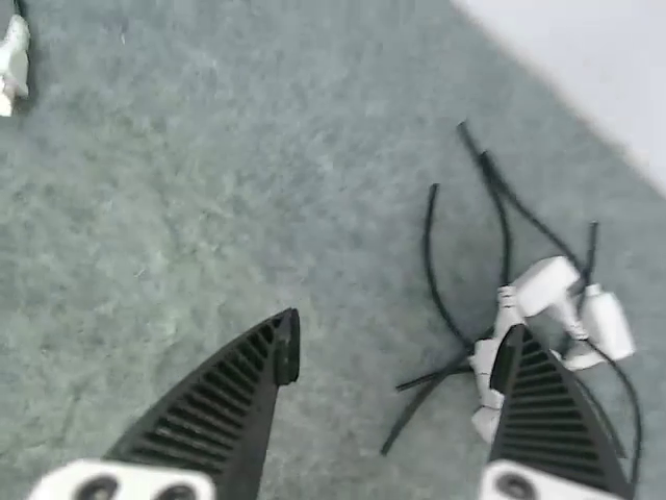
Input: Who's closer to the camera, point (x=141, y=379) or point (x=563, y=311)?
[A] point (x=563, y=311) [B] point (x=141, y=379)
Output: B
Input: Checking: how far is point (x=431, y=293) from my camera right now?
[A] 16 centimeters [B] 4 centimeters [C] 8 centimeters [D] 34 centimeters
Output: D
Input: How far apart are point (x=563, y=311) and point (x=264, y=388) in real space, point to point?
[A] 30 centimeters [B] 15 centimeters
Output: A
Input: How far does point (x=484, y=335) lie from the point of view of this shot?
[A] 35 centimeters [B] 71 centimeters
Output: A
